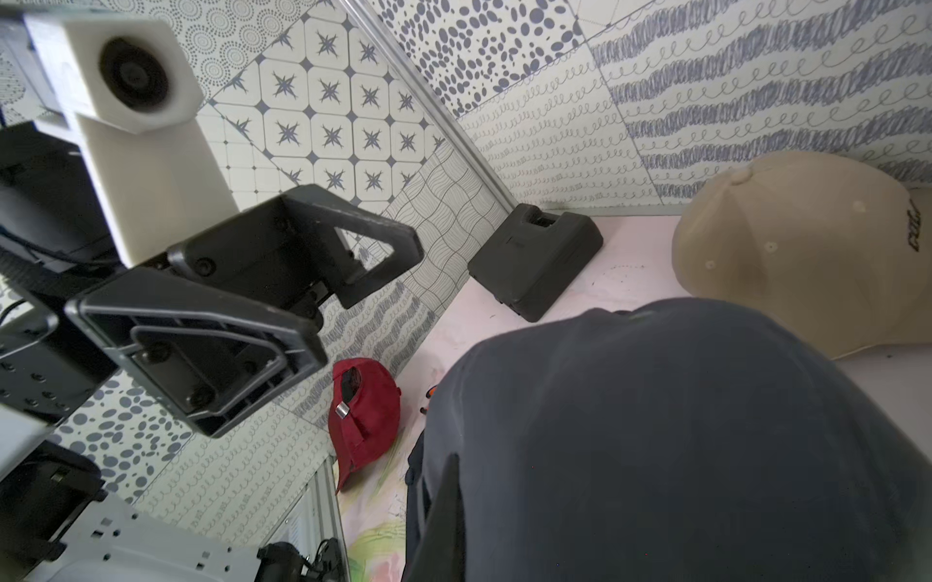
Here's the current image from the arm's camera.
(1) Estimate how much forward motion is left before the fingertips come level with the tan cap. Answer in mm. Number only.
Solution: 186
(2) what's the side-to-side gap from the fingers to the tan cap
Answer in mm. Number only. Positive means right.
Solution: +269
